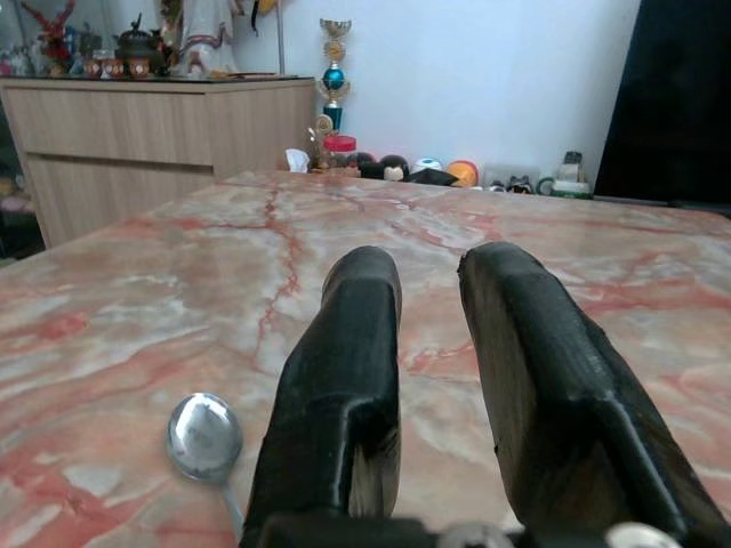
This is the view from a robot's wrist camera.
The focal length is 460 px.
### The spot at (55,228) or the spot at (195,251): which one is nearer the camera?
The spot at (195,251), I think.

### If I'm looking through this camera, how far away is the spot at (239,353), in m?
It's about 0.362 meters away.

### What distance separates the spot at (226,312) from the camera, in m?
About 0.421 meters.

